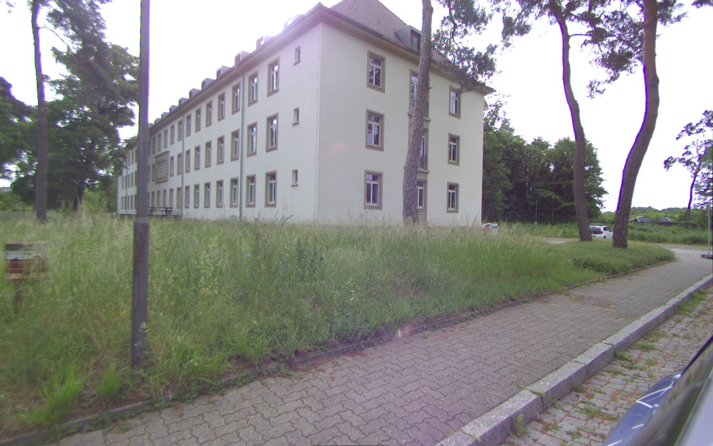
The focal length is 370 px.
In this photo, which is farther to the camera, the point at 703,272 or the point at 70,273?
the point at 703,272

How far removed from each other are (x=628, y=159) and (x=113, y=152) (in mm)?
45530

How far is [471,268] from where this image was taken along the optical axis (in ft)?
22.0

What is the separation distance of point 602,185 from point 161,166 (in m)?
69.1

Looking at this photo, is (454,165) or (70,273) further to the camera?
(454,165)

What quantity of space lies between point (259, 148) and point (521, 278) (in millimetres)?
20866

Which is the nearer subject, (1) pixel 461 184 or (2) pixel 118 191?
(1) pixel 461 184

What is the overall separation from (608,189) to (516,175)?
15058 millimetres

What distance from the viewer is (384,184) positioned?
23061mm

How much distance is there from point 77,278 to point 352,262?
339 cm

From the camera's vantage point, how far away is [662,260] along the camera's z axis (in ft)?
45.3

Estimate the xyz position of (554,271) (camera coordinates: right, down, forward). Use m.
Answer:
(4.56, 1.15, 8.29)

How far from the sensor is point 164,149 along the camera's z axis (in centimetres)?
4409

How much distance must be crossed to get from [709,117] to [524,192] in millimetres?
27818

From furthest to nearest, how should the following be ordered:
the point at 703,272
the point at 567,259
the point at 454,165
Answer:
the point at 454,165 > the point at 703,272 > the point at 567,259

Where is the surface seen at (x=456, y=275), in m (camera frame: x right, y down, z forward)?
(1.78, 0.92, 6.24)

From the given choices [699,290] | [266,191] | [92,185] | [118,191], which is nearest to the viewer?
[699,290]

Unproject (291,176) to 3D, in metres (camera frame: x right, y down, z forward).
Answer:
(-3.55, -2.39, 21.80)

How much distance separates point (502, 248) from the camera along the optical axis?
26.5ft

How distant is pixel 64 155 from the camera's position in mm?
39650

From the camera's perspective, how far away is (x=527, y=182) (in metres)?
77.0

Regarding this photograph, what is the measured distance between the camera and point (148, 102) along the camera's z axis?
2892mm

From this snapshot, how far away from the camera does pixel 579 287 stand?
783 cm
